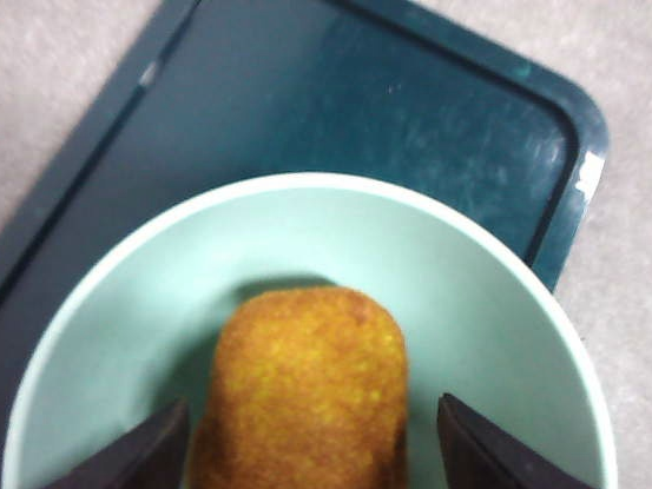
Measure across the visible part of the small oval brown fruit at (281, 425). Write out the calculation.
True span ≈ 4.9 cm
Edge pixels: (197, 425), (406, 425)
Span in pixels = 406 - 197 = 209 px
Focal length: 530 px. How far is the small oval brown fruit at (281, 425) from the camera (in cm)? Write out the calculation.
Depth = focal length * true span / span in pixels = 530 * 4.9 / 209 = 12.4 cm
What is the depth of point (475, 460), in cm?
9.8
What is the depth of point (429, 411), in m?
0.151
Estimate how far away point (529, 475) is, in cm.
8.5
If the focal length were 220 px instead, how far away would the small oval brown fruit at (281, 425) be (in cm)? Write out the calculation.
Depth = focal length * true span / span in pixels = 220 * 4.9 / 209 = 5.2 cm
